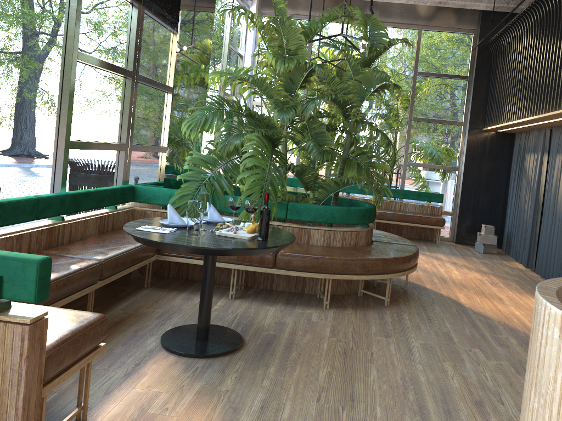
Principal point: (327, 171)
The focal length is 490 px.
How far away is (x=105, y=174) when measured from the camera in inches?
177

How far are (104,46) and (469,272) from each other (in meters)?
4.93

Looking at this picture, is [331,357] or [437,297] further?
[437,297]

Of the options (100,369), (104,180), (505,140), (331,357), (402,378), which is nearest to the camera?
(100,369)

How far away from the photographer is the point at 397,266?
4.40 meters

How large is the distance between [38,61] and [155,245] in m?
1.74

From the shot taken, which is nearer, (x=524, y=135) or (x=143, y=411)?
(x=143, y=411)

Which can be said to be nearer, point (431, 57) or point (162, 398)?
point (162, 398)

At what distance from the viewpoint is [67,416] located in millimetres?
2132

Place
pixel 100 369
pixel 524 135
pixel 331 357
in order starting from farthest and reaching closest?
pixel 524 135 → pixel 331 357 → pixel 100 369

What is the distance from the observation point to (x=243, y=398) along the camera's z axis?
2.57 m

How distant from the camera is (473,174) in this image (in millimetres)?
8494

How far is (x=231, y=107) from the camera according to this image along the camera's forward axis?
16.6ft

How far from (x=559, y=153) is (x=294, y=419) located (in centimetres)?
527

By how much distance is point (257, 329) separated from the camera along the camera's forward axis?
357 cm

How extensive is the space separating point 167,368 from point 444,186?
22.1 ft

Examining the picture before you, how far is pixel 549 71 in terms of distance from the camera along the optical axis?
5.71 meters

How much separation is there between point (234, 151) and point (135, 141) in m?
0.95

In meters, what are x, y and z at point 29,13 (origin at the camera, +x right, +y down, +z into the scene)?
(-2.01, -1.07, 3.29)

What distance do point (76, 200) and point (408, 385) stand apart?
2.74 m

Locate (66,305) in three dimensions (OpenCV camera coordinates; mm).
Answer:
(-1953, 1003, 3644)

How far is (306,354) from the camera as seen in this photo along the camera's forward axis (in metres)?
3.21

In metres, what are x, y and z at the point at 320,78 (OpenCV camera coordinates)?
(-0.08, -1.06, 5.55)
